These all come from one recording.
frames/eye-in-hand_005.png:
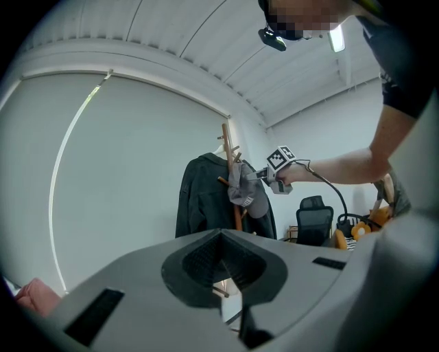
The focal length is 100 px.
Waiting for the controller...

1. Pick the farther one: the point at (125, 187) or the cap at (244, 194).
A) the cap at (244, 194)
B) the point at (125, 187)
B)
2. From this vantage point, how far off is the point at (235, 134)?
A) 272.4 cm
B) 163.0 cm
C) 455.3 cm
B)
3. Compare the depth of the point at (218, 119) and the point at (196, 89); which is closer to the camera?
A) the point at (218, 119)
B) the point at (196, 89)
B)
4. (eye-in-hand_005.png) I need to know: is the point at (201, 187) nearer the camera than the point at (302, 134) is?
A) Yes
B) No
A)
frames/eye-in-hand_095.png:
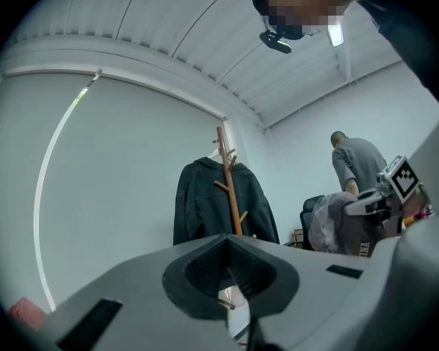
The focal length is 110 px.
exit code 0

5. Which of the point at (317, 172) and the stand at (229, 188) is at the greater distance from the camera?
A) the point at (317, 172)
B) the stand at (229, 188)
A)
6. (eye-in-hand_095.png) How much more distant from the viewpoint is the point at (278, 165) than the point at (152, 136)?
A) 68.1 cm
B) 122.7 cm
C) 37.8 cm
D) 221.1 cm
B)
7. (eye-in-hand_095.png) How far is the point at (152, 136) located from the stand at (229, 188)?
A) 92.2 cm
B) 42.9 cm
A)
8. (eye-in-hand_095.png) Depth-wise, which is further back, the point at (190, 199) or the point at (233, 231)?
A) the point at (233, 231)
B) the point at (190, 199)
A)
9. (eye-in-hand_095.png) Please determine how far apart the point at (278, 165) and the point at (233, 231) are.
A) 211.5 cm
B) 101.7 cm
A)
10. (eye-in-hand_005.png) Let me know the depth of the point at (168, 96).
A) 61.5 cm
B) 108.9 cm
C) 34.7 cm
B)
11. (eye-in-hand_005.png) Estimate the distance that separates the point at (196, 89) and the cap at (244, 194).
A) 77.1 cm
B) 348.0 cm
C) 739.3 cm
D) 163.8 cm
D)
